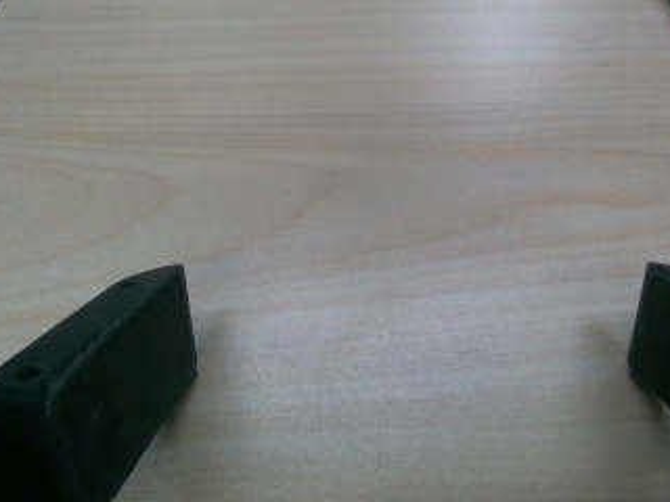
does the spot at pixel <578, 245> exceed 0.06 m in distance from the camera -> yes
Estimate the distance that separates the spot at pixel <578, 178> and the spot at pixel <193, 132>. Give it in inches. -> The distance is about 4.1 in.
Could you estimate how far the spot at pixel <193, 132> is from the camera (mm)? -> 129 mm.
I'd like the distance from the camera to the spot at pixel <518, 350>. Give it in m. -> Estimated at 0.095 m.
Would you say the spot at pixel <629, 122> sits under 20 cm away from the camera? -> yes
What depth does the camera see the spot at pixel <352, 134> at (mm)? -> Depth: 126 mm.
